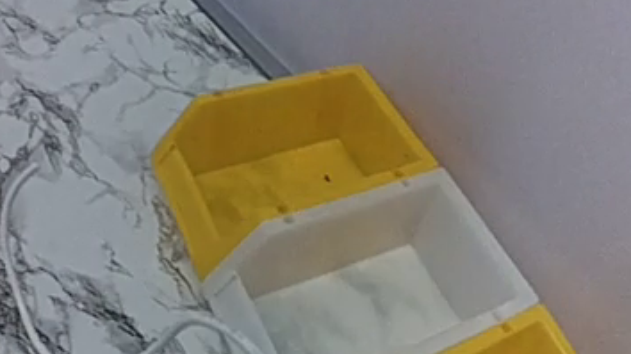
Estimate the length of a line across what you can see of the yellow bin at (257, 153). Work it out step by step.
Physical size ≈ 18.1 cm
Opposite edges: (169, 202), (387, 99)
Size in the image = √((387 - 169)² + (202 - 99)²) = 241 px
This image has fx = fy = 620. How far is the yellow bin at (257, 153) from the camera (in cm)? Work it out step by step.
Distance from the camera = focal length × physical size / size in the image = 620 × 18.1 / 241 = 46.6 cm
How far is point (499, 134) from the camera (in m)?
0.41
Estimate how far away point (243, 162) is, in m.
0.51
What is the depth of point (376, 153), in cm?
48.8
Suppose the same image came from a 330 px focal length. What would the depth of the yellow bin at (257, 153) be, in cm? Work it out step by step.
Distance from the camera = focal length × physical size / size in the image = 330 × 18.1 / 241 = 24.8 cm
